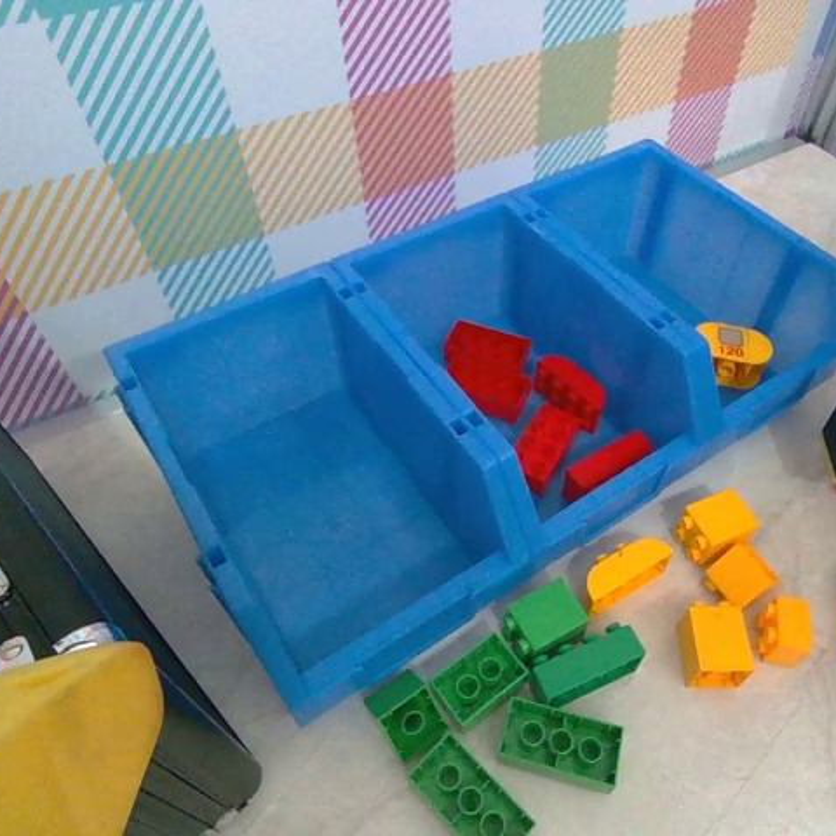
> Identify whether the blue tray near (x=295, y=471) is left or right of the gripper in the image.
Left, judging by the image.
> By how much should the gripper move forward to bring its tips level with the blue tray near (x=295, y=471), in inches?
The blue tray near (x=295, y=471) is 14.1 inches ahead.
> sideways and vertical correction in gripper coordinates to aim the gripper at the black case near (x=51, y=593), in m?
The gripper should go 0.138 metres left and 0.069 metres down.
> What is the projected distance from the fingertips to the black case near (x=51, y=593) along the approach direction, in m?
0.098 metres along the approach axis.
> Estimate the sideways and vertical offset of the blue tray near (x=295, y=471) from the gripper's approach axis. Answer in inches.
In the gripper's frame, pointing the fingers straight at the blue tray near (x=295, y=471) calls for a shift of 5.6 inches left and 7.0 inches down.
